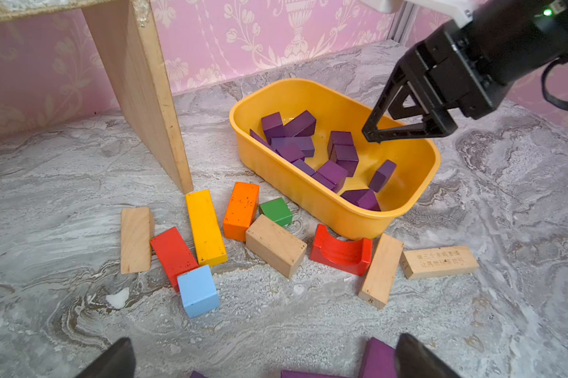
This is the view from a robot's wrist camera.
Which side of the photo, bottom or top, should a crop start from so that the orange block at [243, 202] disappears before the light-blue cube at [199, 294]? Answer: top
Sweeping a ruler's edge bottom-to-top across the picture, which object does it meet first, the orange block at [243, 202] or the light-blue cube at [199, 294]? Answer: the light-blue cube
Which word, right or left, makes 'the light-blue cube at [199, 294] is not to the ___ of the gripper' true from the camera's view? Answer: right
